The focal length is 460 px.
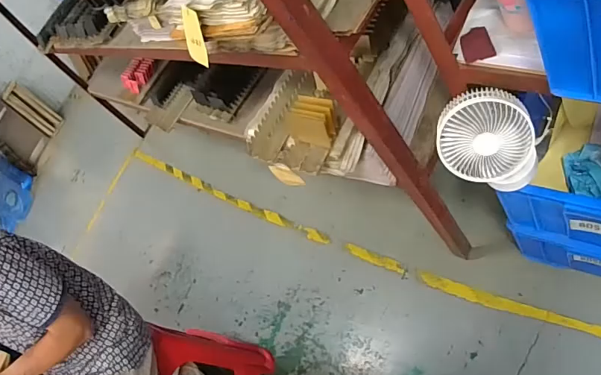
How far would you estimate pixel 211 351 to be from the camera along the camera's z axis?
4.147 feet

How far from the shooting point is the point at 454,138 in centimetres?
64.2

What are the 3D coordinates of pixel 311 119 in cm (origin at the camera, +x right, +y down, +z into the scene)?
(1.8, -11.7, 78.2)

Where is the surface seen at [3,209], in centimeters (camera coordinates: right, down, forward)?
(-232.0, 23.2, 301.8)

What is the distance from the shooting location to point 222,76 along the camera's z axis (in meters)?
1.35

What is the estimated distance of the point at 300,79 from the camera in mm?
910

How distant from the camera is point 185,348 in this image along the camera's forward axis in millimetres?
1202

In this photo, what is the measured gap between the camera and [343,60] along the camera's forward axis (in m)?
0.64

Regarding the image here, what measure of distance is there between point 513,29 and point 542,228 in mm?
438

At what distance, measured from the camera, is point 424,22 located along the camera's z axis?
2.054 feet

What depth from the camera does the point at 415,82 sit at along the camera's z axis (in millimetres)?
902

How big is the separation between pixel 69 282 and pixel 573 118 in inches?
45.64

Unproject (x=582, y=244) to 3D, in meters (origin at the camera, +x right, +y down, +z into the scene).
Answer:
(0.592, 0.136, 0.834)

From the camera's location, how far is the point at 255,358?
133.4 cm
